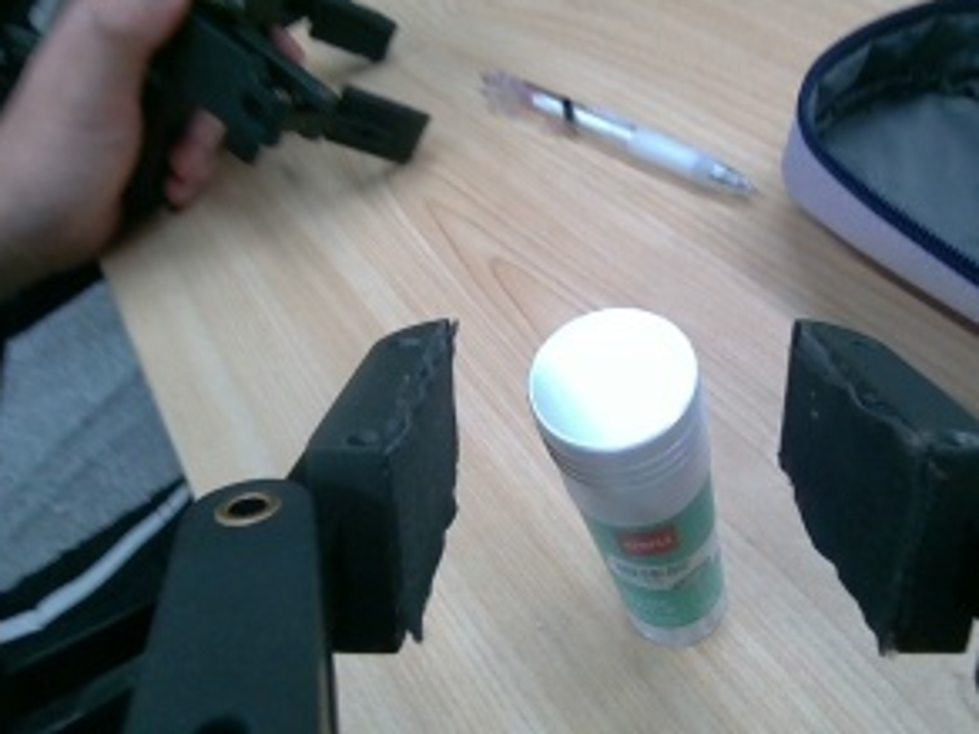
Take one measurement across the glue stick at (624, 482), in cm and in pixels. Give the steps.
Actual span ≈ 2.0 cm
Endpoints: (570, 496), (709, 461)
Span in pixels = √((709 − 570)² + (496 − 461)²) = 143 px
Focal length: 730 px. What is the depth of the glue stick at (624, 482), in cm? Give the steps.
Distance from the camera = focal length × actual span / span in pixels = 730 × 2.0 / 143 = 10.2 cm
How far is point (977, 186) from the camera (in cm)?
22.5
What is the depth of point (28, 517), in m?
1.120
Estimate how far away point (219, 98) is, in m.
0.273
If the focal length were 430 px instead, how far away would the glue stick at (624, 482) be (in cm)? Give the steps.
Distance from the camera = focal length × actual span / span in pixels = 430 × 2.0 / 143 = 6.0 cm
